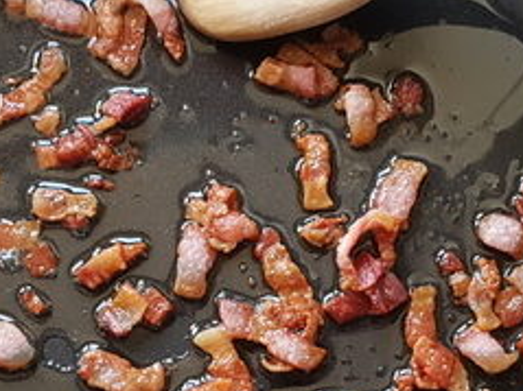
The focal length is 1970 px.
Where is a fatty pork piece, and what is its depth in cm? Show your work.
Position in the image: (379, 250)
Edges: (349, 322), (408, 158)
Apparent span = √((408 - 349)² + (322 - 158)²) = 174 px
Physical span ≈ 4.8 cm
Depth = focal length × physical span / apparent span = 1970 × 4.8 / 174 = 54.3 cm
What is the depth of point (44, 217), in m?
0.549
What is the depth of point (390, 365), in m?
0.546
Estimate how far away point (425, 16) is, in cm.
56.2
